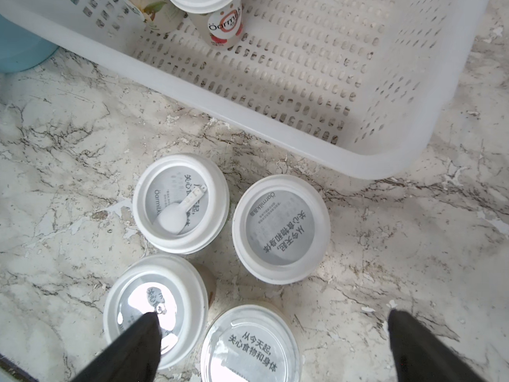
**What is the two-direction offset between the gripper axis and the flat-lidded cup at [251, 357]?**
The gripper is lined up with the flat-lidded cup at [251, 357] once it moves 13 mm left and 96 mm down.

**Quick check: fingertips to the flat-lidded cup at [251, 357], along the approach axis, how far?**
Projected onto the approach axis, the distance from the fingertips to the flat-lidded cup at [251, 357] comes to 49 mm.

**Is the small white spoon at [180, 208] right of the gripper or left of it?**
Compared with the jaws, the small white spoon at [180, 208] is off to the left.

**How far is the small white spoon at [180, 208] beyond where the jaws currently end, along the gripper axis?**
The forward distance from the fingertips along the approach axis to the small white spoon at [180, 208] is 101 mm.

